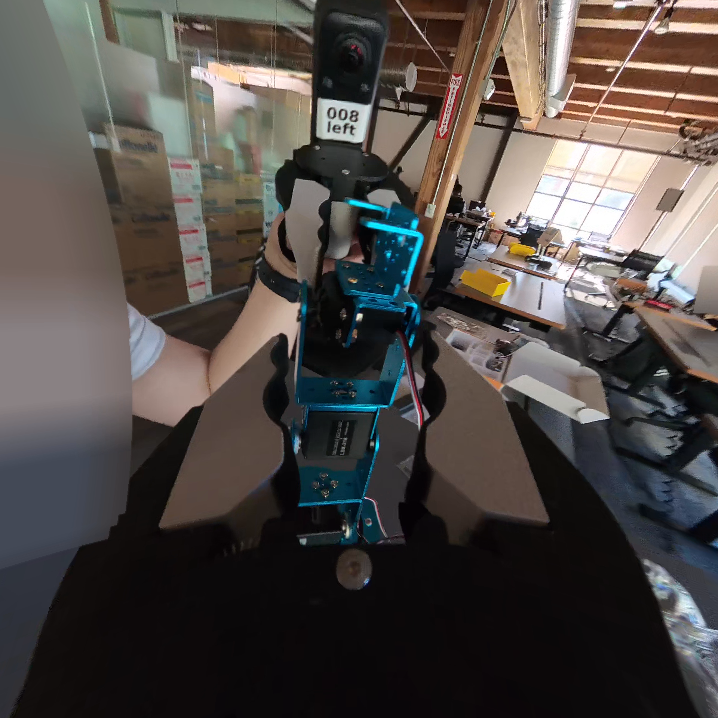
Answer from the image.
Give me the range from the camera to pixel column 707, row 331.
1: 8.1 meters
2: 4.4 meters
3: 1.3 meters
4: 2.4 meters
4: 2.4 meters
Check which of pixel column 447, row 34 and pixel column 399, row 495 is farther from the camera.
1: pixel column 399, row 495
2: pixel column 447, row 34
2: pixel column 447, row 34
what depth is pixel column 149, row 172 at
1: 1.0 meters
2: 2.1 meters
2: 2.1 meters
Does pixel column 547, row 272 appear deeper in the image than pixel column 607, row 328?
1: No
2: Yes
1: No
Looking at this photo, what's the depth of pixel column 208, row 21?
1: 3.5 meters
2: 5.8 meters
1: 3.5 meters
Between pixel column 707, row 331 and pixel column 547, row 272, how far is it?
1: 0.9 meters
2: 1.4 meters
2: 1.4 meters
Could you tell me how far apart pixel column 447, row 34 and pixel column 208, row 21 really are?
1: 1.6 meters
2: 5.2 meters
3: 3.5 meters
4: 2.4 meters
3: 3.5 meters
